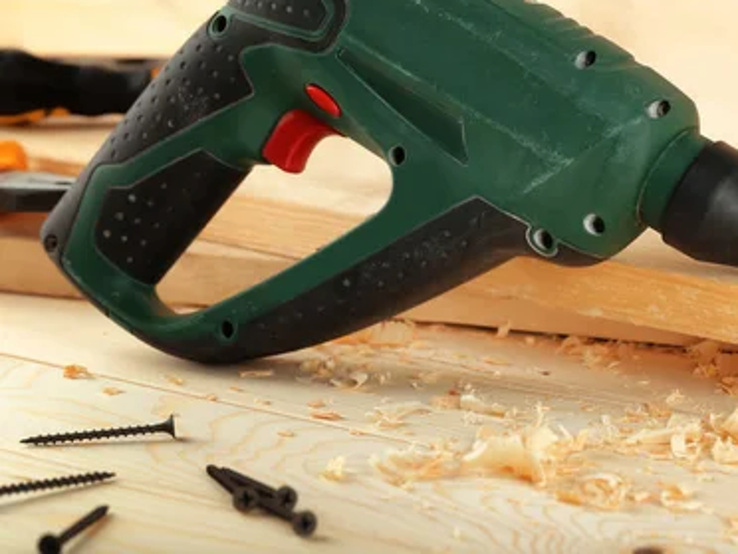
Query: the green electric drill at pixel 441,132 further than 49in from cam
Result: no
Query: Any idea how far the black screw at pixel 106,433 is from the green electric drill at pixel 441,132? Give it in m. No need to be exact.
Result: 0.16m
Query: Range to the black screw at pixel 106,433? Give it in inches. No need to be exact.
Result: 34in
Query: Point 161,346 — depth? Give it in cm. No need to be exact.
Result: 96cm
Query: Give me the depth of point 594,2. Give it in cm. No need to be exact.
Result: 117cm
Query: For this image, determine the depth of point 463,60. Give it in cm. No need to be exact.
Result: 89cm
